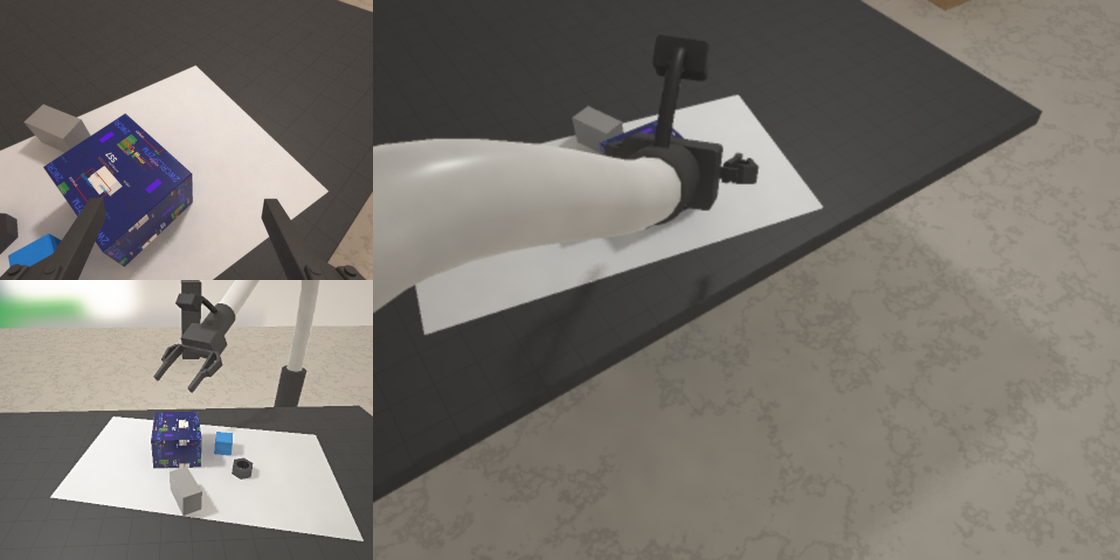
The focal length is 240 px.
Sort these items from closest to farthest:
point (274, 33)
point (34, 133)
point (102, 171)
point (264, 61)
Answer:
point (102, 171), point (34, 133), point (264, 61), point (274, 33)

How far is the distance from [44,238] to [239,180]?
0.22 meters

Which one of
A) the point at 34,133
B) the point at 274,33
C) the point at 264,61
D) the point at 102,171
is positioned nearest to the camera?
the point at 102,171

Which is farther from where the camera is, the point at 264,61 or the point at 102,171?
the point at 264,61

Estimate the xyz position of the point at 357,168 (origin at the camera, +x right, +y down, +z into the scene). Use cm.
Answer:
(21.9, 3.6, 31.3)

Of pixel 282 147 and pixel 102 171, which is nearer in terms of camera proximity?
pixel 102 171

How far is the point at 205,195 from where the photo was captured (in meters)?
0.30

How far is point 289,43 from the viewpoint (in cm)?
47.1

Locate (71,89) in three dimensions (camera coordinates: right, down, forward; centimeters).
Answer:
(-19.4, -8.5, 41.4)

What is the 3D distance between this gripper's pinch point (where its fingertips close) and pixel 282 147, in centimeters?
22.4

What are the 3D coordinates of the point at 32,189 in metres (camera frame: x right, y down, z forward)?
(-0.194, 0.062, 0.309)

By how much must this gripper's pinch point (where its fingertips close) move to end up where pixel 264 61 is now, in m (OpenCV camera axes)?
(0.142, -0.184, 0.284)

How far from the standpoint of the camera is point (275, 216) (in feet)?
0.46

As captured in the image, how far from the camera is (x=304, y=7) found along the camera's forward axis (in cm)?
55.0

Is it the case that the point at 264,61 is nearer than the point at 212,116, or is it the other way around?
the point at 212,116

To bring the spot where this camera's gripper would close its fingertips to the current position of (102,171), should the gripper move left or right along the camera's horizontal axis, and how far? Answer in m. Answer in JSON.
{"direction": "left", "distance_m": 0.079}

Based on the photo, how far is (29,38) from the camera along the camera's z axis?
0.51m

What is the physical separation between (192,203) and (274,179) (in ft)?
0.35

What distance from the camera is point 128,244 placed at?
0.22 meters

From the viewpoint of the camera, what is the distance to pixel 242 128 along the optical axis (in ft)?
1.17

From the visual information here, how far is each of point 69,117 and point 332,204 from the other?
341mm

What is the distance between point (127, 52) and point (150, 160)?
30.7 centimetres

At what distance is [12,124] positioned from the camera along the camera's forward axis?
0.37 metres

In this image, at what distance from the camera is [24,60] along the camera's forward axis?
465mm

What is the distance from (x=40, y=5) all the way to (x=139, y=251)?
63.3cm

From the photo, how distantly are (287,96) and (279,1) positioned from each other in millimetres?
313
